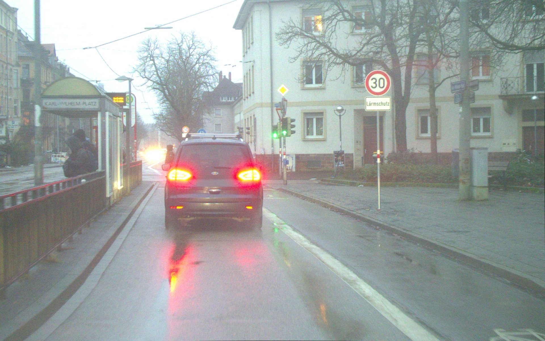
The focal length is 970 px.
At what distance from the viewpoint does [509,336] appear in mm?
8301

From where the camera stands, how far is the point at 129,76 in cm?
3544

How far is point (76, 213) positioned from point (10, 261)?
5347 mm

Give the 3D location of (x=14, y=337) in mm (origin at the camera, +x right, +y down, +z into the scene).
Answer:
(-2003, 1320, 7606)

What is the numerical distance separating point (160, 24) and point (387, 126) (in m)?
14.7

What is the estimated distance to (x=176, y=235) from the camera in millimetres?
17034

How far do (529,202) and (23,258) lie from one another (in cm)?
1540

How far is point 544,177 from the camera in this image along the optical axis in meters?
26.7

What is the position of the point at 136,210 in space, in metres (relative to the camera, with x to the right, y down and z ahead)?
(-3.02, 0.98, 21.88)

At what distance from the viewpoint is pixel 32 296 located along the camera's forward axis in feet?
30.0

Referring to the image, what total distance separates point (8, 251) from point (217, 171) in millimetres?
8563

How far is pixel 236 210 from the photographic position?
679 inches

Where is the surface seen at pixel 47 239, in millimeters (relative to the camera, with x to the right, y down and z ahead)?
(-2602, 844, 11335)

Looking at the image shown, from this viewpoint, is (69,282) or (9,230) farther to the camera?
(69,282)

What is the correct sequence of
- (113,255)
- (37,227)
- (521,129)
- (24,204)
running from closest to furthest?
(24,204) → (37,227) → (113,255) → (521,129)

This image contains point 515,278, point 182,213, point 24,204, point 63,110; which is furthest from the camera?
point 63,110

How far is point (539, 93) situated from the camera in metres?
50.0

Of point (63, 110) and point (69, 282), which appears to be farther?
point (63, 110)

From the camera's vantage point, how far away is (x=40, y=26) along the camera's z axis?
12.1 metres

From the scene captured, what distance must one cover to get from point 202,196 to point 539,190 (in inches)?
486

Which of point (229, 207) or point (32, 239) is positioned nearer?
point (32, 239)

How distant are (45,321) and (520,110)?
1811 inches

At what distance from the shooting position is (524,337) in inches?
326
